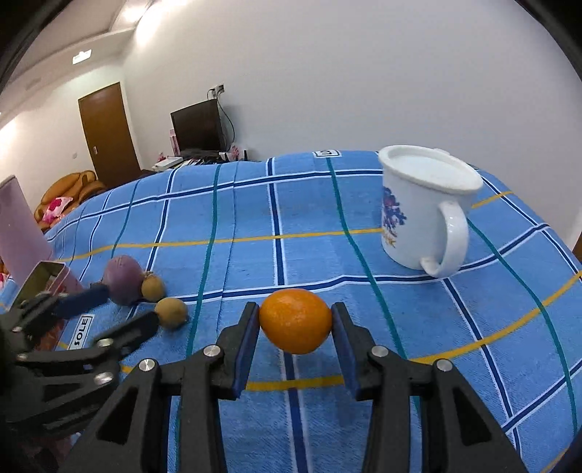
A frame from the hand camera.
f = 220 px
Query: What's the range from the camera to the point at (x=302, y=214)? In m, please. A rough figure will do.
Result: 0.26 meters
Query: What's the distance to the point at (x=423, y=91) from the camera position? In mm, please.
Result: 674 millimeters
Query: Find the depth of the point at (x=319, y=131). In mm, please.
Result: 1137 millimeters
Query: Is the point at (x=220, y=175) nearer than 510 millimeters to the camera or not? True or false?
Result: True
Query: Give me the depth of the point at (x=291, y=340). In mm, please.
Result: 103 millimeters
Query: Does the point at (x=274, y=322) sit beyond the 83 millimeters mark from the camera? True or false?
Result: True
